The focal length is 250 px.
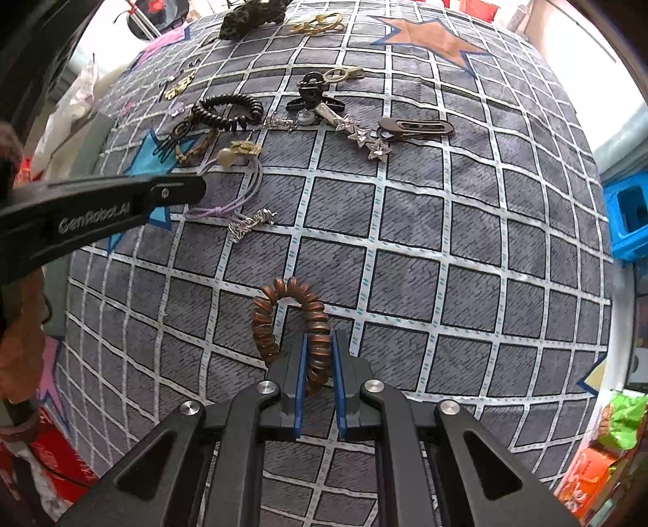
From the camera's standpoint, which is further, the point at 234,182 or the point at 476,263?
the point at 234,182

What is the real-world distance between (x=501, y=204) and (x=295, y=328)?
0.15m

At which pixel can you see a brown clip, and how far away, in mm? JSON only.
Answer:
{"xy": [417, 128], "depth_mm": 138}

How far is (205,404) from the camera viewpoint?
13.6cm

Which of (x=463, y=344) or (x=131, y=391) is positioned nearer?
(x=463, y=344)

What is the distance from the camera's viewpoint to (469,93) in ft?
0.45

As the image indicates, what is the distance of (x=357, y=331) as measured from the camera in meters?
0.13

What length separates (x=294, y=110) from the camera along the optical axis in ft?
0.51

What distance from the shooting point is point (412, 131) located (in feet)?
0.45

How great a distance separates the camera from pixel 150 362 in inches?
5.73

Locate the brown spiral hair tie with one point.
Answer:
[284, 308]

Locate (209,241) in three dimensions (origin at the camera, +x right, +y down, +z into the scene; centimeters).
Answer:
(-6.9, -2.3, 15.0)

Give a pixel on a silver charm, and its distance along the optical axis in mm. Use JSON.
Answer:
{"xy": [251, 223], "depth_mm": 148}

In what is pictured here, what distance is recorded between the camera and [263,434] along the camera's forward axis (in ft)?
0.21

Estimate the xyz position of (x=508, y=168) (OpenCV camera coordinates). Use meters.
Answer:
(0.137, -0.077, 0.126)

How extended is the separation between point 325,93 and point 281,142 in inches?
2.30

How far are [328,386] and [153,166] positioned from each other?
22.4 centimetres

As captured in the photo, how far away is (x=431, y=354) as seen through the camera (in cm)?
12.2

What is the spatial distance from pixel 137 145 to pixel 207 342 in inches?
8.62

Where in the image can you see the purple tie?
(243, 191)

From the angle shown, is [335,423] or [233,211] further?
[233,211]
